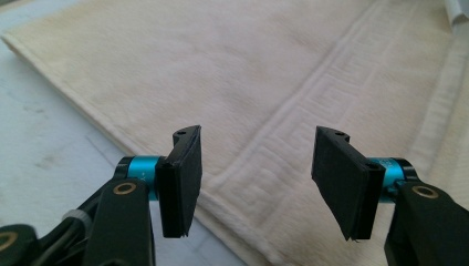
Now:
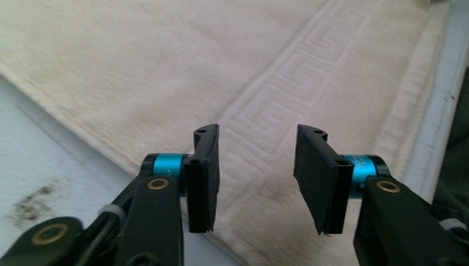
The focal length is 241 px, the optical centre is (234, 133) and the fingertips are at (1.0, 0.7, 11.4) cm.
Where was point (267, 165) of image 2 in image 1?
[297, 183]
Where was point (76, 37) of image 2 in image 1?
[130, 66]
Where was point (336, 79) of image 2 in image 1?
[363, 102]
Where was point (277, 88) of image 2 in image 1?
[306, 110]
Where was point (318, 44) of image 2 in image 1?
[343, 69]
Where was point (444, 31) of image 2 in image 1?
out of view
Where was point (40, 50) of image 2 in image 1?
[99, 77]
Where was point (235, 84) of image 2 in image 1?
[267, 106]
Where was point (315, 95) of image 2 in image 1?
[343, 117]
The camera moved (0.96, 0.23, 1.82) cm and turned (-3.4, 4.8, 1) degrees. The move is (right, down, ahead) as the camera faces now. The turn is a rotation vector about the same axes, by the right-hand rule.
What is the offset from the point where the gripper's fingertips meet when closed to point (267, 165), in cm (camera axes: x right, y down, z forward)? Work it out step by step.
In image 1: (297, 183)
Lens distortion: small, but the parallax is too slight for a reliable depth
Depth by eye ~ 14.2 cm
Right of the camera = (x - centre x) * depth / focal length = (267 - 234) * 14.2 / 241 = 1.9 cm
Down from the camera = (y - centre y) * depth / focal length = (165 - 133) * 14.2 / 241 = 1.9 cm
From the fingertips = (right, down, depth) - fingertips = (1.9, 1.9, 14.2) - (1.0, 0.7, 11.4) = (0.9, 1.2, 2.8) cm
Between the fingers? no
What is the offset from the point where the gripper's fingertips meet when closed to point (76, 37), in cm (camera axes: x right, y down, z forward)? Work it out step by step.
In image 1: (130, 66)
Lens distortion: small
Corrected for the turn = (130, 66) rotated by (3.4, -4.8, -1) degrees = (101, 49)
Shift in x = 101 - 76 = 25 px
Pixels from centre = 101 - 234 = -133 px
Depth = (focal length * move right - pixels from centre * move ahead) / shift = (241 * 0.96 - (-133) * 1.82) / 25 = (231.36 - (-242.06)) / 25 = 473.42 / 25 = 18.9 cm
Right of the camera = (x - centre x) * depth / focal length = (76 - 234) * 18.9 / 241 = -12.4 cm
Down from the camera = (y - centre y) * depth / focal length = (37 - 133) * 18.9 / 241 = -7.5 cm
From the fingertips = (right, down, depth) - fingertips = (-12.4, -7.5, 18.9) - (1.0, 0.7, 11.4) = (-13.4, -8.2, 7.5) cm
Between the fingers? no
